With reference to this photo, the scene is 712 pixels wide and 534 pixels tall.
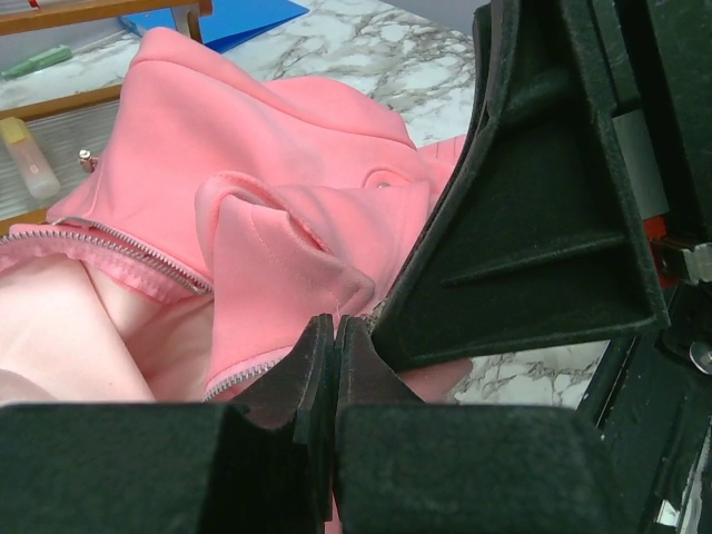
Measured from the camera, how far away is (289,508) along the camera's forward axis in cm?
6.1

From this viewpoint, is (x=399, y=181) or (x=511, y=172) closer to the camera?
(x=511, y=172)

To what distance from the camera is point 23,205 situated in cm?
39.5

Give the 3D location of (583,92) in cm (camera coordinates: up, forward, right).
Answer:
(4.0, 9.5, 4.9)

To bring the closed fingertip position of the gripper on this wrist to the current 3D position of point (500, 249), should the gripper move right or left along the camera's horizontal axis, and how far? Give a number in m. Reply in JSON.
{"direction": "right", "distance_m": 0.045}

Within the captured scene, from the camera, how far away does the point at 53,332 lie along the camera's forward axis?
0.707 ft

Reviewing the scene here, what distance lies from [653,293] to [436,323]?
5.5 centimetres

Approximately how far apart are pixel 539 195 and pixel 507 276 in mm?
23

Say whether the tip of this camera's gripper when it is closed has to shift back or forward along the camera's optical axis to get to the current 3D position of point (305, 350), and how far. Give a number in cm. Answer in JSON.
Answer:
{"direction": "back", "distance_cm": 4.2}

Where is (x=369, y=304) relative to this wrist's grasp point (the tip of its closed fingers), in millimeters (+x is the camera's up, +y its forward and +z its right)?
(7, 9, 10)

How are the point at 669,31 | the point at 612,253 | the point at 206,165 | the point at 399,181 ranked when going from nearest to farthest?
the point at 669,31, the point at 612,253, the point at 206,165, the point at 399,181

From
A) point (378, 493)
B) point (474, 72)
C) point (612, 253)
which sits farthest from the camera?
point (474, 72)

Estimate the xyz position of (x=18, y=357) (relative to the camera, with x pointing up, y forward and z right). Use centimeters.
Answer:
(-4.1, 20.6, -16.3)

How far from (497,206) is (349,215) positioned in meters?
0.15

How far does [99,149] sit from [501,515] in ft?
1.69

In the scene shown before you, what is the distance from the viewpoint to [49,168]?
395 millimetres

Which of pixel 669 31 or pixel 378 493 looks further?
pixel 669 31

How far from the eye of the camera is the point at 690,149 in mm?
94

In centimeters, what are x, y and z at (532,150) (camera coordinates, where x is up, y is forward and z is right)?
(3.1, 11.0, 4.4)

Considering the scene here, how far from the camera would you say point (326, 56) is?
0.59 m

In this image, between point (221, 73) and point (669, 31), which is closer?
point (669, 31)

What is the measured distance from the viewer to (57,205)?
1.166 feet

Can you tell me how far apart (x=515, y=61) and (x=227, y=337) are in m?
0.13

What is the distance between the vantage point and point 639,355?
34.6 cm

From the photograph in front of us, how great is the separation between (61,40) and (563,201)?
68.8 centimetres

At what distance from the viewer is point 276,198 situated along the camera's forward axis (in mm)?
208

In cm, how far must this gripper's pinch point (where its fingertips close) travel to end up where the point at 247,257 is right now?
4.4
